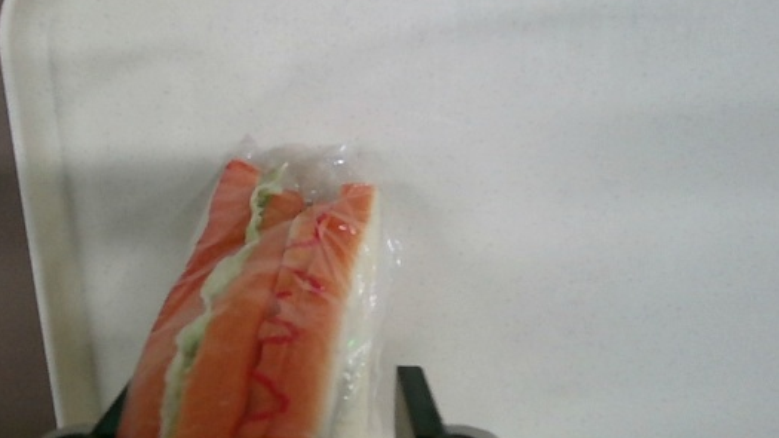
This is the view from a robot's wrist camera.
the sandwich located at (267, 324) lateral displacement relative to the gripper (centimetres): left: 0.2
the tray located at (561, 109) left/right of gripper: right
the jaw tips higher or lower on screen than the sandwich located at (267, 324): lower
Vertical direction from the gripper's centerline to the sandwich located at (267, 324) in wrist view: up
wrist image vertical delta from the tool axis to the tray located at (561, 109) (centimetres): up: 7.9
